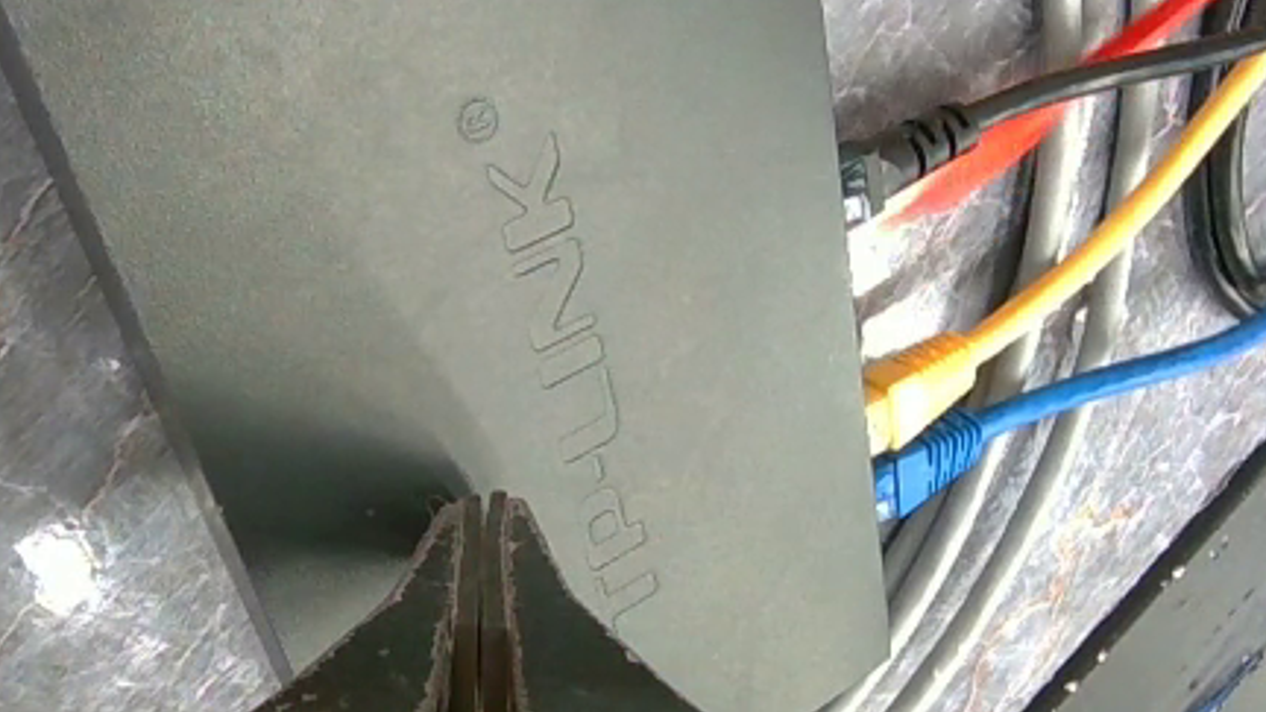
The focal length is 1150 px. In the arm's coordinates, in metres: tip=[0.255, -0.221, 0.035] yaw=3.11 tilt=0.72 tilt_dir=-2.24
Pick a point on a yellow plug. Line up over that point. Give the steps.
Yellow plug: at (909, 385)
Where the gripper would land: (394, 452)
Offset right in the picture ≈ 0.089 m
Offset up in the picture ≈ 0.002 m
Picture right, in the arm's axes = (cos(yaw), sin(yaw)) = (cos(3.11), sin(3.11)) = (-1.000, 0.032)
Picture up, in the arm's axes = (-sin(yaw), cos(yaw)) = (-0.032, -1.000)
Move = offset right × picture right + offset up × picture up = 0.089 × (-1.000, 0.032) + 0.002 × (-0.032, -1.000) = (-0.089, 0.001) m
Target = tip + move = (0.255, -0.221) + (-0.089, 0.001) = (0.166, -0.220) m
Length of the move = √((-0.089)² + 0.001²) = 0.089 m
Lined up before moving (within 0.02 m)? 0.089 ≥ 0.02, so no
